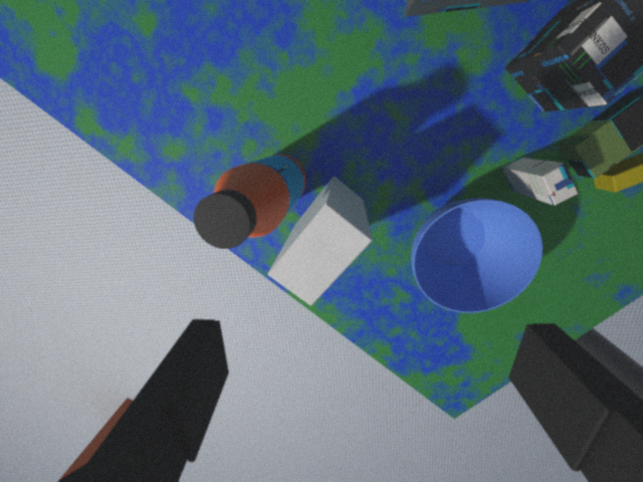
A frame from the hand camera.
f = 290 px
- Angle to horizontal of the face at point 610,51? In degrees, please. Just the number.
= 0
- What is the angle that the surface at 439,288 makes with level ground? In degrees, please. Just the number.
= 70
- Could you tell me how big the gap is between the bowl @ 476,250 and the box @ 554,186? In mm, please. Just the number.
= 17
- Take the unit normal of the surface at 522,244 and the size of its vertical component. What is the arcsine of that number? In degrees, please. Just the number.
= 16
